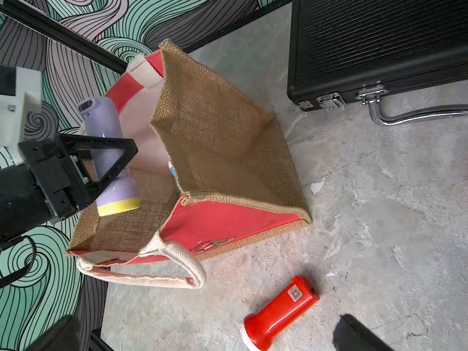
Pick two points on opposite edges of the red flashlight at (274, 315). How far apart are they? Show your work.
Real span ≈ 11.8 cm
Opposite edges: (246, 344), (307, 283)
Span in the image = sqrt((307 - 246)^2 + (344 - 283)^2) = 86 px
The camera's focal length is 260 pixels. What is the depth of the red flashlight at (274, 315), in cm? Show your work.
Distance from the camera = focal length * real span / span in the image = 260 * 11.8 / 86 = 35.7 cm
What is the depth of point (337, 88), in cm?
32.6
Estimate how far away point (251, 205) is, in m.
0.273
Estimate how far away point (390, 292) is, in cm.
29.6
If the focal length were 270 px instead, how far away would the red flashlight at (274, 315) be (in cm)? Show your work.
Distance from the camera = focal length * real span / span in the image = 270 * 11.8 / 86 = 37.0 cm
